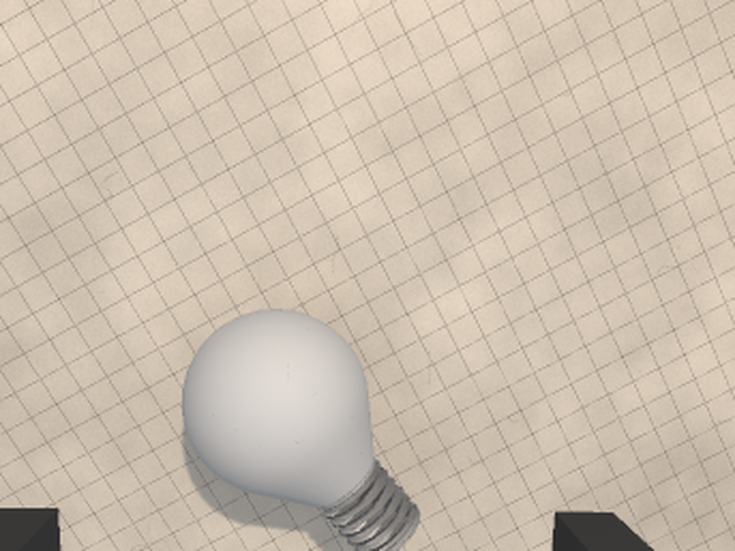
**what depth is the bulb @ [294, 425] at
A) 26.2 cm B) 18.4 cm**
B

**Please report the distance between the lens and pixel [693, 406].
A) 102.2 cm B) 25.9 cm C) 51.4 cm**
B

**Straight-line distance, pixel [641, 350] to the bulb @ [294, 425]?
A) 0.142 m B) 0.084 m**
A

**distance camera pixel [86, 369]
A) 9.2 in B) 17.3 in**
A

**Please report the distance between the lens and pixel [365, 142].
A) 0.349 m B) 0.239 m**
B

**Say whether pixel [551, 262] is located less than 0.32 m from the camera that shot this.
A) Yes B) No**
A

